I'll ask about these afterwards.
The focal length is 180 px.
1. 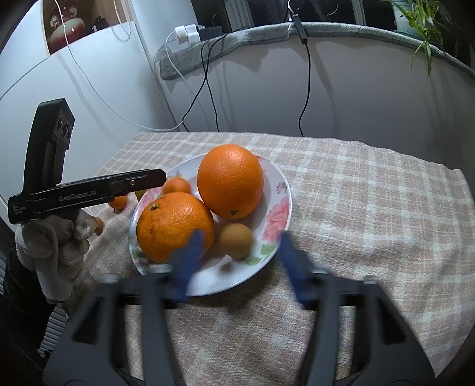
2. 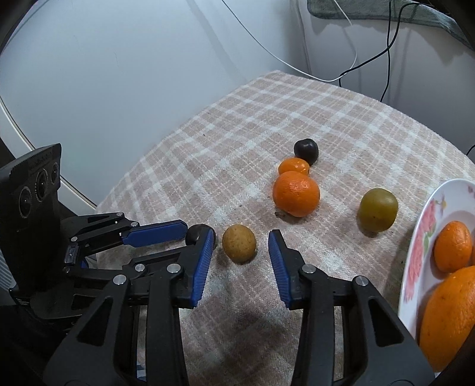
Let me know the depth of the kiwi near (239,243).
Estimated at 124 mm.
